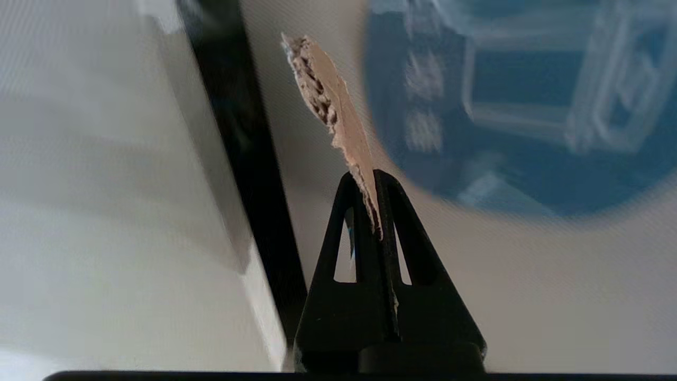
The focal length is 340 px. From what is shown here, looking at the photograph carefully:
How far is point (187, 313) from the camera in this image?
17.6cm
